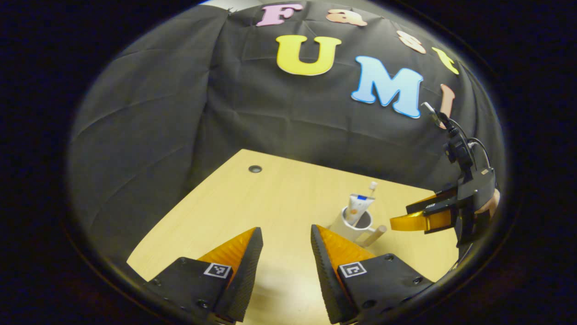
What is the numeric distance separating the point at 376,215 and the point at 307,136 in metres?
0.57

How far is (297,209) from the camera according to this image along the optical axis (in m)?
0.48

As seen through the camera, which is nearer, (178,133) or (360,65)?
(360,65)

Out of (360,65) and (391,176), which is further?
(391,176)

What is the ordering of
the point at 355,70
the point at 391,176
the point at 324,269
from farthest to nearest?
the point at 391,176, the point at 355,70, the point at 324,269

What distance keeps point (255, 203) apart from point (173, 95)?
2.704 ft

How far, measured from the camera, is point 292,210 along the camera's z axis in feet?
1.57

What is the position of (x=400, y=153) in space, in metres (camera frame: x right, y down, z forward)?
(0.680, -0.065, 0.709)

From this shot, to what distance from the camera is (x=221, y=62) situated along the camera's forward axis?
692 millimetres

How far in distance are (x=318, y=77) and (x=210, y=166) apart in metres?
1.02

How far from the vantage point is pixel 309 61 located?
622 millimetres

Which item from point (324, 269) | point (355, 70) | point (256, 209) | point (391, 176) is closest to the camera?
point (324, 269)

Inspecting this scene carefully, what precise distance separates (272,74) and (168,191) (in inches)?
41.96

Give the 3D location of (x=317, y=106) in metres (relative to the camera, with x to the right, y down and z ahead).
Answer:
(0.154, -0.344, 0.729)

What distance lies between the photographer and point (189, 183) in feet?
3.08

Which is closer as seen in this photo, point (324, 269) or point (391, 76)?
point (324, 269)

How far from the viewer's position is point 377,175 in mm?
801

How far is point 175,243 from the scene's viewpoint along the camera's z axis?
0.26 meters

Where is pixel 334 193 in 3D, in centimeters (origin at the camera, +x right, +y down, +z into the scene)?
(18.9, 14.2, 57.5)

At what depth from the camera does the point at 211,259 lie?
0.07 m

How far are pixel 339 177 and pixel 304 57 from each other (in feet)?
2.49

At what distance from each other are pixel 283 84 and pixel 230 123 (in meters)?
0.43

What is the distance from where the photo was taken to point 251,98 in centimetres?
77.8
